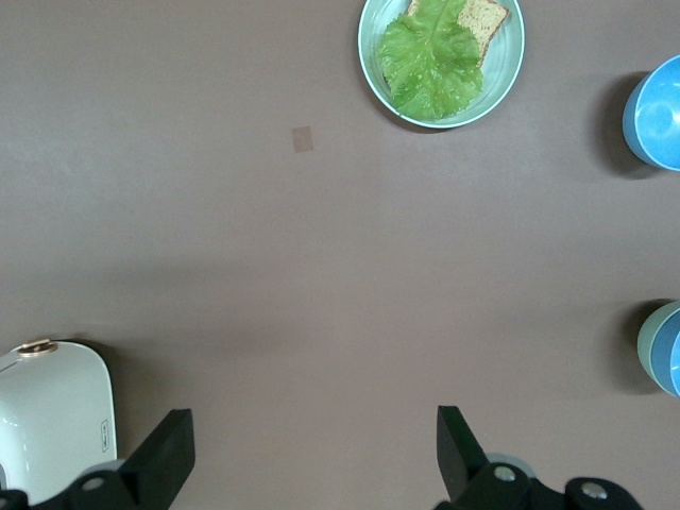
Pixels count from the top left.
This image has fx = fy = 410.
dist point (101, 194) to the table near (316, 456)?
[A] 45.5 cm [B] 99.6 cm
A
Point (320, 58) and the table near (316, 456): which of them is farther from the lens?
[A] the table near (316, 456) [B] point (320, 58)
A
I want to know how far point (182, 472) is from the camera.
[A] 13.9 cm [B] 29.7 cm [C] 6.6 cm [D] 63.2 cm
A
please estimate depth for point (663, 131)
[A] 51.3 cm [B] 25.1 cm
A
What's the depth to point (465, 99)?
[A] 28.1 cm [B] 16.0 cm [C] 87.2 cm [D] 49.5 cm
D
